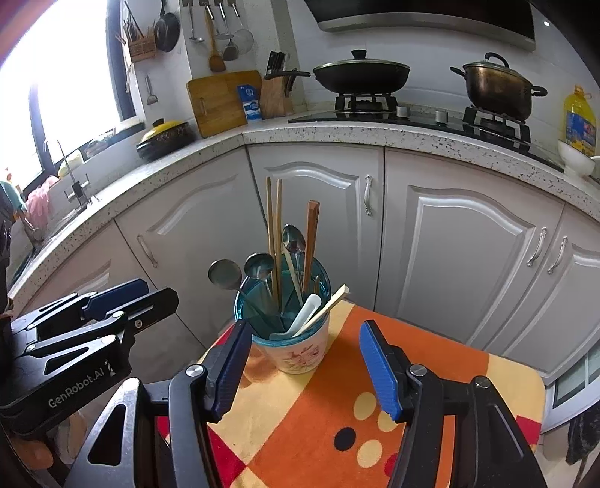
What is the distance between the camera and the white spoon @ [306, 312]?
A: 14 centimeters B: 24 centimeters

B

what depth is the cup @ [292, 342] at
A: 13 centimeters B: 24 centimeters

B

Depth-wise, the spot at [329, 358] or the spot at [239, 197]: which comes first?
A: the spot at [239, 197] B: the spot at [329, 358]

B

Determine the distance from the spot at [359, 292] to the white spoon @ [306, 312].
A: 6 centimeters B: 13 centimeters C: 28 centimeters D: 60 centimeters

D

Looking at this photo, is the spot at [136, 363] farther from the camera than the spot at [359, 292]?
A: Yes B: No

B

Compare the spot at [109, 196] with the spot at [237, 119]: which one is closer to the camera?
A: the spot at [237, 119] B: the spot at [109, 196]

B

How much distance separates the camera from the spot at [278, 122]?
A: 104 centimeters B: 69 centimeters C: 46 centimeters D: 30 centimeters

B

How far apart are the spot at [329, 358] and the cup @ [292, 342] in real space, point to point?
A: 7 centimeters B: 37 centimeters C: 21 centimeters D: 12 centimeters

D

